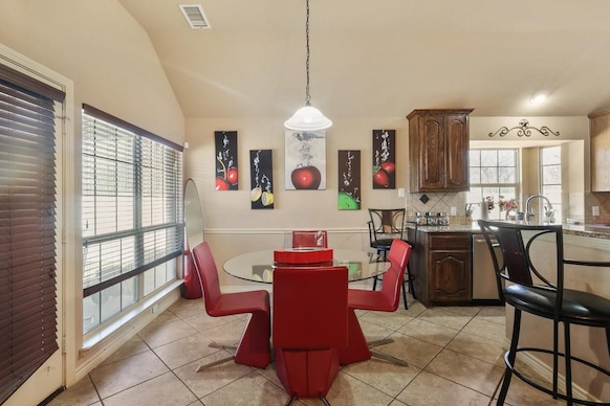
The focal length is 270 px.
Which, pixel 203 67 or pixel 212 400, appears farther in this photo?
pixel 203 67

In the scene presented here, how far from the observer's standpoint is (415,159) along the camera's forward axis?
3.50 meters

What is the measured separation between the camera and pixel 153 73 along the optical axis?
2855mm

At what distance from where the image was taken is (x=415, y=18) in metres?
2.55

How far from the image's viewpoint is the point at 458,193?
3705mm

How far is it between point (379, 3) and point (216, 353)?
333cm

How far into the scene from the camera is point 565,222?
12.3 feet

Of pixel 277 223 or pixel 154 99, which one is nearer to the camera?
pixel 154 99

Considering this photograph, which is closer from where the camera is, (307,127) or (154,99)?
(307,127)

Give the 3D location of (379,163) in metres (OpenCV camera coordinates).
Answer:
(1.03, -0.55, 3.69)

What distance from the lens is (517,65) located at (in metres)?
3.10

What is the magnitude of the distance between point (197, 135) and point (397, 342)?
3410 millimetres

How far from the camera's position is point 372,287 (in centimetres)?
363

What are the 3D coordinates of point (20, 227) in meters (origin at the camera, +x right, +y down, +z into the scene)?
(-1.60, 0.14, 1.47)

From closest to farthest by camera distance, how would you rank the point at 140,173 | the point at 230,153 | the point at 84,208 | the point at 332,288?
the point at 332,288 → the point at 84,208 → the point at 140,173 → the point at 230,153

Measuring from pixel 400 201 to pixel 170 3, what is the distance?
339 centimetres

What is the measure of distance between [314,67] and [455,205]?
2611 millimetres

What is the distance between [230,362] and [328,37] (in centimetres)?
318

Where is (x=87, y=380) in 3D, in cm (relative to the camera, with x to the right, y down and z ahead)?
(-153, 125, 188)

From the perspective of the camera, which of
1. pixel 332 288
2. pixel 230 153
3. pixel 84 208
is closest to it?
pixel 332 288

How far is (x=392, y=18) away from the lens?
8.34 ft

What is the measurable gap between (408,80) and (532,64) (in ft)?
4.54

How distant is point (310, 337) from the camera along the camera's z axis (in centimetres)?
152
